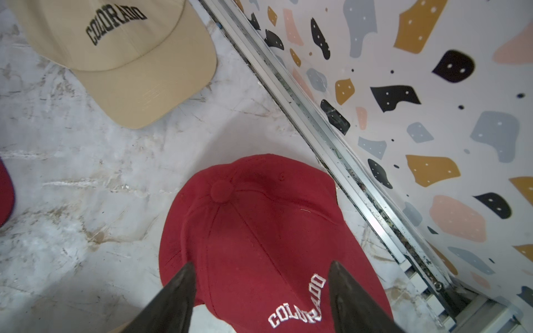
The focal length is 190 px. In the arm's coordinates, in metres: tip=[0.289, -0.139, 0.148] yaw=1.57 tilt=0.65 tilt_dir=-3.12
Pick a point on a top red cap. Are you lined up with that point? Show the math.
Top red cap: at (256, 223)
Spot straight below the gripper: (264, 251)
Error right in the image ≈ -0.006 m
Error up in the image ≈ 0.018 m
Image right, in the arm's axes = (cos(yaw), sin(yaw)) = (cos(1.57), sin(1.57)) = (0.001, 1.000)
Image up, in the arm's axes = (-sin(yaw), cos(yaw)) = (-1.000, 0.001)
Move = error right * image right + error up * image up = -0.006 * (0.001, 1.000) + 0.018 * (-1.000, 0.001) = (-0.018, -0.006) m
Target = tip + move = (0.289, -0.139) + (-0.018, -0.006) = (0.271, -0.145) m
Distance to move = sqrt((-0.018)^2 + (-0.006)^2) = 0.019 m
Lined up (within 0.02 m)? 0.019 < 0.02, so yes
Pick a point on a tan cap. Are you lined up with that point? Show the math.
Tan cap: at (135, 49)
Spot straight below the gripper: (264, 251)
Error right in the image ≈ -0.155 m
Error up in the image ≈ 0.201 m
Image right, in the arm's axes = (cos(yaw), sin(yaw)) = (cos(1.57), sin(1.57)) = (0.001, 1.000)
Image up, in the arm's axes = (-sin(yaw), cos(yaw)) = (-1.000, 0.001)
Move = error right * image right + error up * image up = -0.155 * (0.001, 1.000) + 0.201 * (-1.000, 0.001) = (-0.201, -0.155) m
Target = tip + move = (0.289, -0.139) + (-0.201, -0.155) = (0.088, -0.294) m
Distance to move = sqrt((-0.201)^2 + (-0.155)^2) = 0.254 m
Lined up (within 0.02 m)? 0.254 >= 0.02, so no
